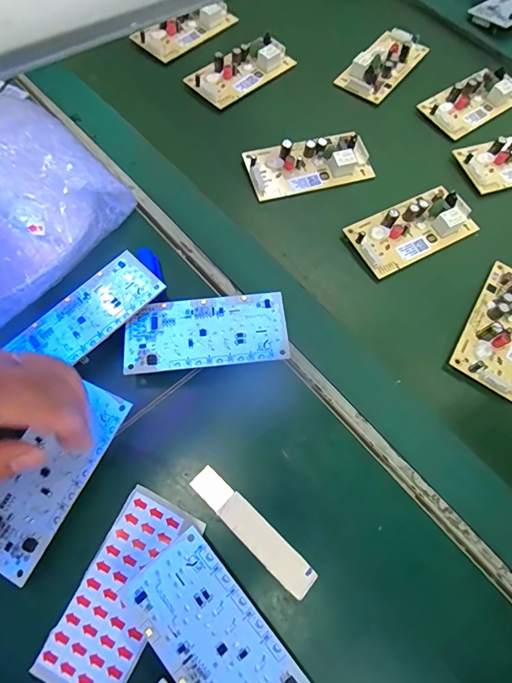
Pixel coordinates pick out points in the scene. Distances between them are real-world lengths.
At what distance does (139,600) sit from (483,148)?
47.5 cm

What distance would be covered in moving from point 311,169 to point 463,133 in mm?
170

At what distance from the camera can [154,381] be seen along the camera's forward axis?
31.0 centimetres

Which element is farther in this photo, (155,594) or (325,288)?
(325,288)

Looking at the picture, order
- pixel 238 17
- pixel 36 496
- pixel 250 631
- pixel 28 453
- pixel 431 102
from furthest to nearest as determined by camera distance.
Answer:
pixel 238 17 → pixel 431 102 → pixel 36 496 → pixel 250 631 → pixel 28 453

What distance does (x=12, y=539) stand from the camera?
0.797 feet

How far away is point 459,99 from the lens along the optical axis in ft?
1.417

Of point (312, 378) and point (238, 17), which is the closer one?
point (312, 378)

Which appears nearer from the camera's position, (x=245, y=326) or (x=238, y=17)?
(x=245, y=326)

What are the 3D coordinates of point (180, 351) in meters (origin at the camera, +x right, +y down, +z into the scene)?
(-0.053, 0.007, 0.293)

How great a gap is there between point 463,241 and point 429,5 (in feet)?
1.117

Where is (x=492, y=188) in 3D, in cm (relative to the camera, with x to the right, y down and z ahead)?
(22.2, -14.4, 39.5)

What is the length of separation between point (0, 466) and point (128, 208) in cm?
23.5

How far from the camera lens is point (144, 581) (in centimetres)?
23.8

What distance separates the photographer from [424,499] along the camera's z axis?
0.913 ft

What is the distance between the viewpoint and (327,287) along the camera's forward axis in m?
0.346

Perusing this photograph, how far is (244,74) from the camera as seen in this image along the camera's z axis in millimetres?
438

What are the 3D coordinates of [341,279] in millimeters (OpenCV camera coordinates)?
(71, -51, 349)

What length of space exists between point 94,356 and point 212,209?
163mm

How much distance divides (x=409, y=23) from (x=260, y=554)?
1.893ft

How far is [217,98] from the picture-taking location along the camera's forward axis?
0.419 meters

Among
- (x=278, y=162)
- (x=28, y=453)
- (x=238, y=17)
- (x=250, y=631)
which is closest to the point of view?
(x=28, y=453)

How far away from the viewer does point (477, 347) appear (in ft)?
1.057
